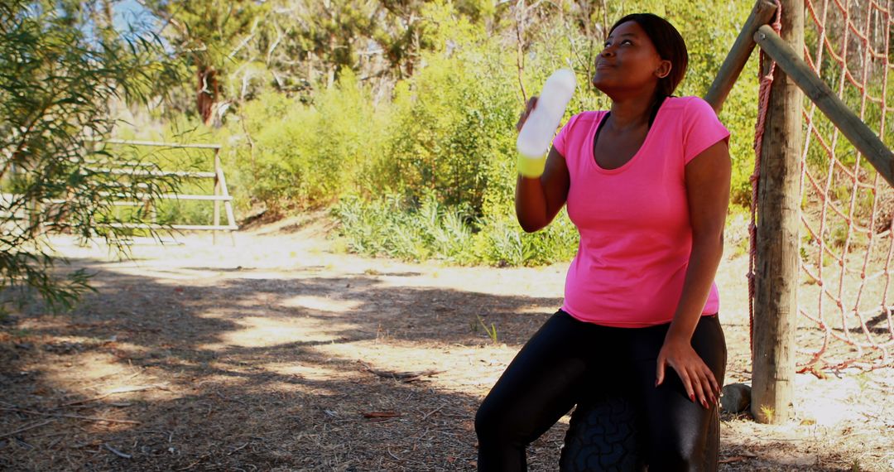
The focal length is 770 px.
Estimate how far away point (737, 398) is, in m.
3.16
